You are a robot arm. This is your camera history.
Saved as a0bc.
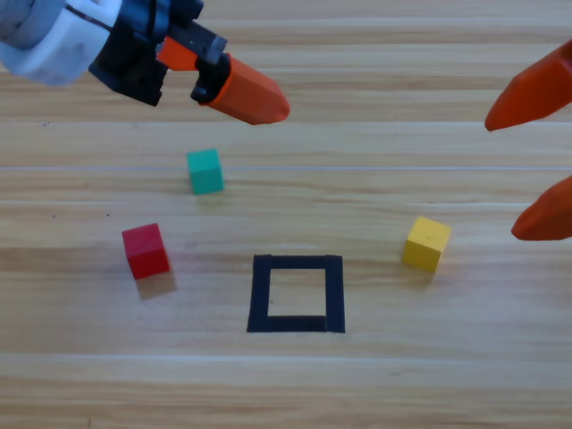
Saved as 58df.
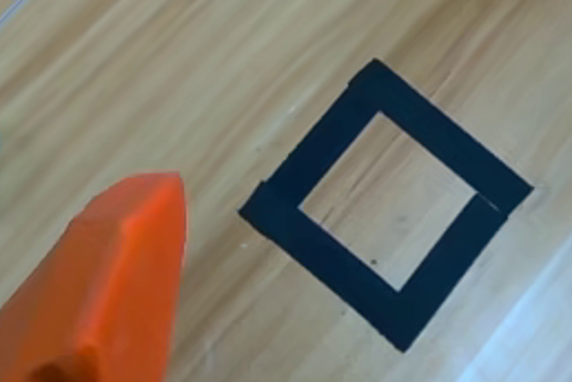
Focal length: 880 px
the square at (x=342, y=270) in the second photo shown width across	10.1 cm
